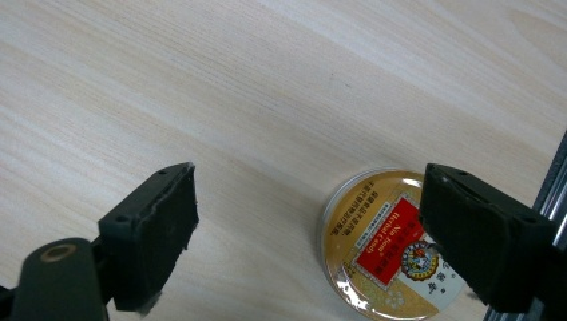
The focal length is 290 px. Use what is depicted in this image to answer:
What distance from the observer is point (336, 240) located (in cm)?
12.9

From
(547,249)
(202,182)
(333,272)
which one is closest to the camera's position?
(547,249)

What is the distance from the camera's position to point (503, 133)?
16.1 cm

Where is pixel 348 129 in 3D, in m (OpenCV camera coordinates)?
(0.035, -0.017, 0.156)

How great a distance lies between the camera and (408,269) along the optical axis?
13.0cm

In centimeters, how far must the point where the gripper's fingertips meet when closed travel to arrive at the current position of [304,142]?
4.5

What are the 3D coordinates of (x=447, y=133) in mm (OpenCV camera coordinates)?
(90, -15, 159)

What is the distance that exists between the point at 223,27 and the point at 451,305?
0.633 feet

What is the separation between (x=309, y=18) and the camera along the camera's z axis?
0.520ft

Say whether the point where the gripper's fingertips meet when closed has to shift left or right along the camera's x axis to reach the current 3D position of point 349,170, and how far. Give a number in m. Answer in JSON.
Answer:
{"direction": "right", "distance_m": 0.027}

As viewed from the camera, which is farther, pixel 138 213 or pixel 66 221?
pixel 66 221

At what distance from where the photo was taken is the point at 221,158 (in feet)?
0.499

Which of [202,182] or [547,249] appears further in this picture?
[202,182]

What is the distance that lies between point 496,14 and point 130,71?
8.09 inches

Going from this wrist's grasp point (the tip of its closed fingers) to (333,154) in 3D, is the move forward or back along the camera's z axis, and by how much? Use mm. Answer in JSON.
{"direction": "forward", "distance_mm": 43}

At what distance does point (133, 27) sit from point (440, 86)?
17.0cm

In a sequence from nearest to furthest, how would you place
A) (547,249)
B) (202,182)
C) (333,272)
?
(547,249)
(333,272)
(202,182)

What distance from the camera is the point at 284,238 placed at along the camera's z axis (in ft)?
0.497

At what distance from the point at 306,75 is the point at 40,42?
0.140m

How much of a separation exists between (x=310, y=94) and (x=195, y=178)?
7.5 cm

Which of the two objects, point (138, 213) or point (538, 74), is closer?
point (138, 213)

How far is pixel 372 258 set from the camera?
0.129 metres

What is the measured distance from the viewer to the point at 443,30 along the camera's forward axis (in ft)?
0.532

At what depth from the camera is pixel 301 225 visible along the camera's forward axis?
0.152 metres

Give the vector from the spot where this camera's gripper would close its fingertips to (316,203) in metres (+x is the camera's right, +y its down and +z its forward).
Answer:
(0.009, 0.017, 0.041)

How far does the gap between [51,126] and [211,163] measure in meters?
0.084

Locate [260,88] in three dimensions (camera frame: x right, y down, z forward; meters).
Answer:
(-0.012, -0.038, 0.155)
